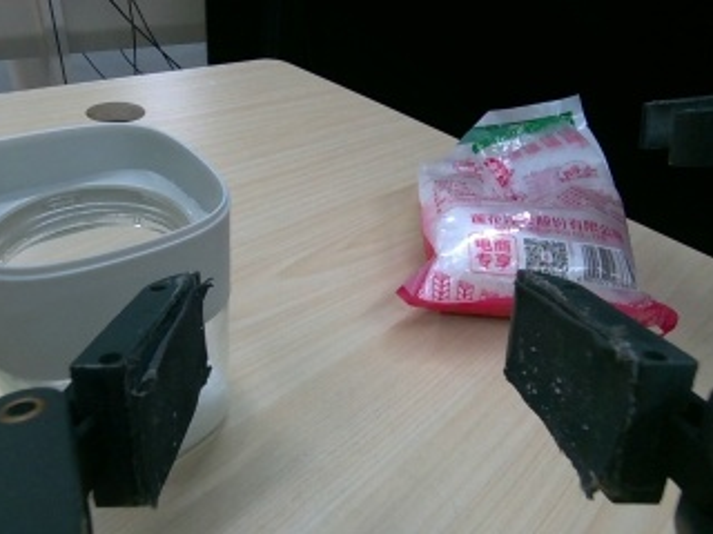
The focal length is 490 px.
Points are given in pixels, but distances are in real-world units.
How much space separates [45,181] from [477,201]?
0.717 feet

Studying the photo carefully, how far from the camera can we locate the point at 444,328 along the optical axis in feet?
0.871

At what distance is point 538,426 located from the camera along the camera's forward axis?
0.224 m

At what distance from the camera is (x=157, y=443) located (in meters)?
0.071

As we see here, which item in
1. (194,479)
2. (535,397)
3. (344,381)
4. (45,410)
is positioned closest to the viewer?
(45,410)

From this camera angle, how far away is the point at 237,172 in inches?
14.32

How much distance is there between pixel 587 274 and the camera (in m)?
0.253

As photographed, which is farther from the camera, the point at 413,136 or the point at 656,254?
the point at 413,136

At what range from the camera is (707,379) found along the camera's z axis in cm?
26.9

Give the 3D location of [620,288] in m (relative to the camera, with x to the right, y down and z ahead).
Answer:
(0.133, 0.011, 0.254)

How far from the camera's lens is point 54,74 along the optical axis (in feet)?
4.753

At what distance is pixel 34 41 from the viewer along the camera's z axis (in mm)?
1375

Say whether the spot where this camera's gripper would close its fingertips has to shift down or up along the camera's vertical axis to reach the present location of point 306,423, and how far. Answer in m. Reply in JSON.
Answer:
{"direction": "down", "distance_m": 0.059}

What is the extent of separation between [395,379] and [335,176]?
20.0 cm

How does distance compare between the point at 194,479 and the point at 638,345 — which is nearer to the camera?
the point at 638,345

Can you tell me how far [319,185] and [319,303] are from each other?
133 mm

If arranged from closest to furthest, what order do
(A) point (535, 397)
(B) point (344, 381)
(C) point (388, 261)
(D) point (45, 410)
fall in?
(D) point (45, 410) < (A) point (535, 397) < (B) point (344, 381) < (C) point (388, 261)

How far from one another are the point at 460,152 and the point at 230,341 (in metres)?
0.225

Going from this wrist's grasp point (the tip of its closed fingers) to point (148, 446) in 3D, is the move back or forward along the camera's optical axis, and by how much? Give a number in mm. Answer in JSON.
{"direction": "back", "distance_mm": 46}

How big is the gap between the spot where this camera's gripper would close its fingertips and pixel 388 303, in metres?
0.160

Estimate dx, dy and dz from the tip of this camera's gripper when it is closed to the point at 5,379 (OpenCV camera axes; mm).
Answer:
(-93, 22, 5)

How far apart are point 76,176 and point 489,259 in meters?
0.190

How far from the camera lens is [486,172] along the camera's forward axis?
329 mm

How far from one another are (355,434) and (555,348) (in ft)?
0.438

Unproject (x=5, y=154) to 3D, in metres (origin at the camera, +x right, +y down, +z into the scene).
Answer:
(-0.107, -0.034, 0.139)

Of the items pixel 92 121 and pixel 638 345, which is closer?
pixel 638 345

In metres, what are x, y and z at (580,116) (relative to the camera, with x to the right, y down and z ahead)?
(0.164, -0.111, 0.368)
